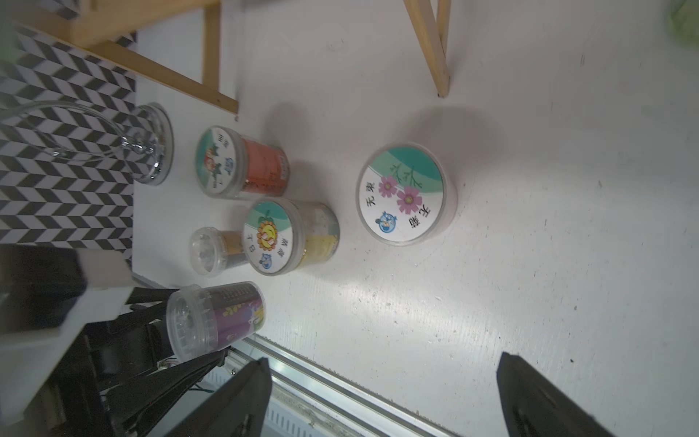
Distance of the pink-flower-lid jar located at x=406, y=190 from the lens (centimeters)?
20.1 centimeters.
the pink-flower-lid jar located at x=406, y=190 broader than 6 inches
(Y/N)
N.
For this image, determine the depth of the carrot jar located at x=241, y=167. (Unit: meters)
0.289 meters.
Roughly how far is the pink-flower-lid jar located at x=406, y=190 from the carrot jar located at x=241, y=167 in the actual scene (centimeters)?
20.7 centimeters.
